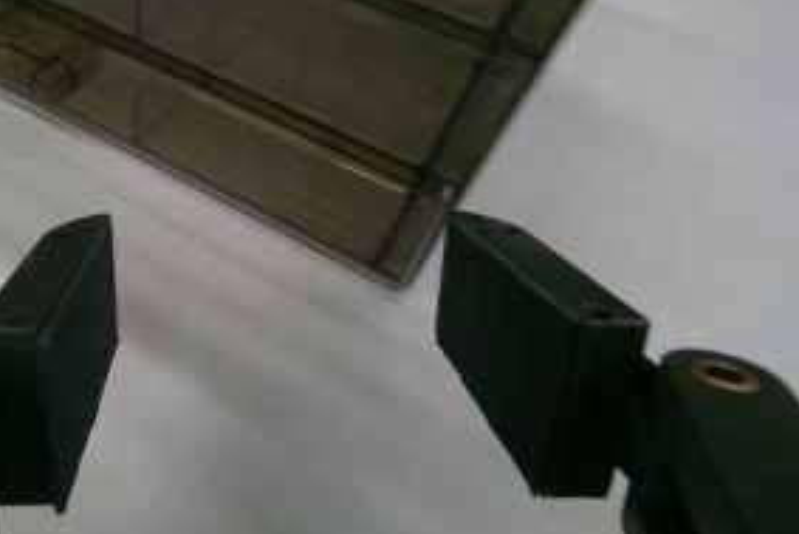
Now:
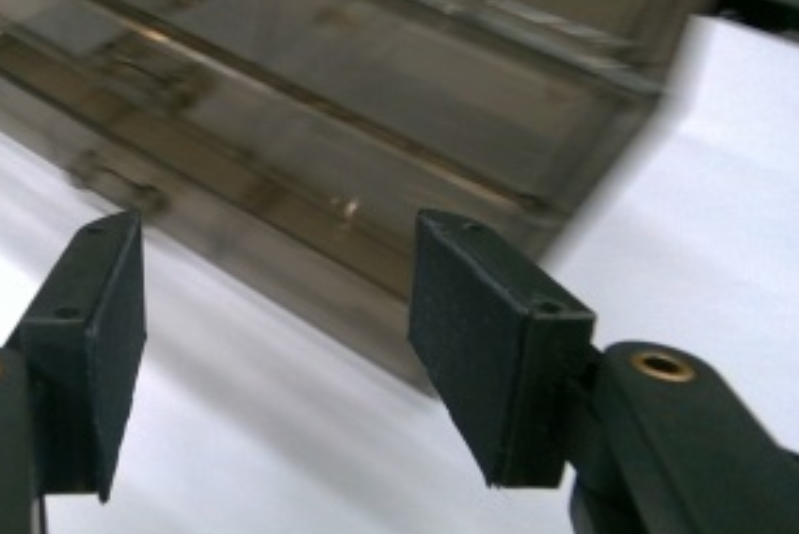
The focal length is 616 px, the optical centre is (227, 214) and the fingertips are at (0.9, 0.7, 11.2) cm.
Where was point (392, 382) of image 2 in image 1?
[353, 271]
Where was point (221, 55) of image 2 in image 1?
out of view
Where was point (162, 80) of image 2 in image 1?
out of view
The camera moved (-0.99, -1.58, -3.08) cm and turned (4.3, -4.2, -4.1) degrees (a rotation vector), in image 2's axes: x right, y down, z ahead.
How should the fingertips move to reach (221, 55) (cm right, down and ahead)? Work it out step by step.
Match in image 1: out of view, so can't triangulate
Depth ~ 15.7 cm
Right of the camera = (x - centre x) * depth / focal length = (221 - 227) * 15.7 / 616 = -0.2 cm
Down from the camera = (y - centre y) * depth / focal length = (55 - 214) * 15.7 / 616 = -4.1 cm
From the fingertips = (right, down, depth) - fingertips = (-0.2, -4.1, 15.7) - (0.9, 0.7, 11.2) = (-1.1, -4.8, 4.5) cm
If I closed now, would that point be between the fingertips? no
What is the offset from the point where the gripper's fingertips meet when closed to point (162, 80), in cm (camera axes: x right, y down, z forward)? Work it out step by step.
Match in image 1: out of view, so can't triangulate
Depth ~ 17.3 cm
Right of the camera = (x - centre x) * depth / focal length = (162 - 227) * 17.3 / 616 = -1.8 cm
Down from the camera = (y - centre y) * depth / focal length = (80 - 214) * 17.3 / 616 = -3.8 cm
From the fingertips = (right, down, depth) - fingertips = (-1.8, -3.8, 17.3) - (0.9, 0.7, 11.2) = (-2.7, -4.5, 6.1) cm
If I closed now, would that point be between the fingertips? no
